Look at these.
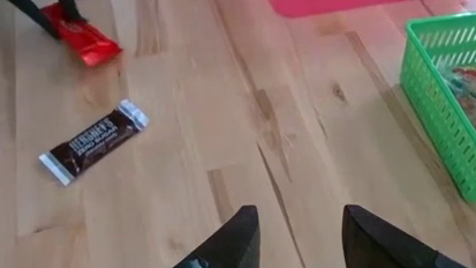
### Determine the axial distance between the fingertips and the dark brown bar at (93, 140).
~16.9 centimeters.

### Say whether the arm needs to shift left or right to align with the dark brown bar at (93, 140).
Left.

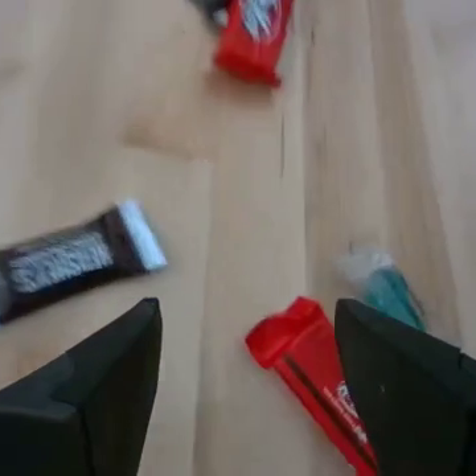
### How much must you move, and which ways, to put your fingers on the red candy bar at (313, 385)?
Right: 3.0 centimeters; down: 5.5 centimeters; forward: 4.2 centimeters.

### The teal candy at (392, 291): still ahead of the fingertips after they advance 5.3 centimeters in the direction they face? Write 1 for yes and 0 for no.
1

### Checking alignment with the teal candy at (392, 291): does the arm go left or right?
Right.

